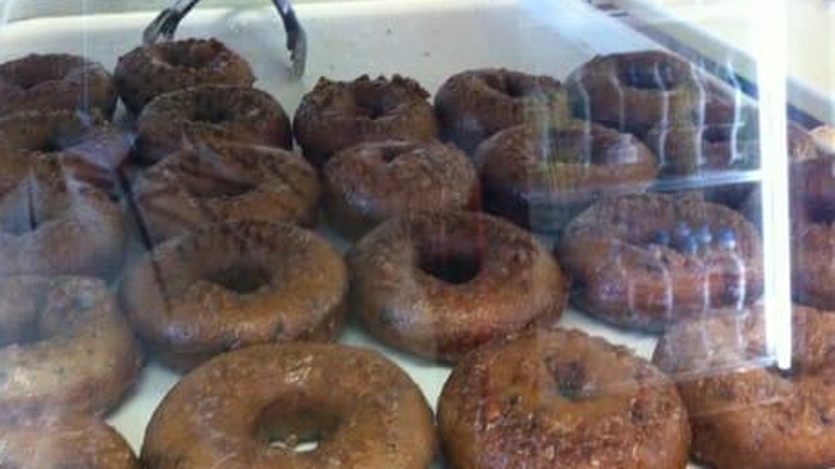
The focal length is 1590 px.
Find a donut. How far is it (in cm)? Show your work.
Position in the image: (291, 451)
Edge pixels: (146, 462), (433, 440)
Apparent size = sqrt((433 - 146)**2 + (462 - 440)**2) = 288 px
True size ~ 10.2 cm
Distance from the camera = focal length * true size / apparent size = 1590 * 10.2 / 288 = 56.3 cm
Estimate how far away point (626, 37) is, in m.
0.872
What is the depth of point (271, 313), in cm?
62.9
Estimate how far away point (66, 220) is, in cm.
67.2
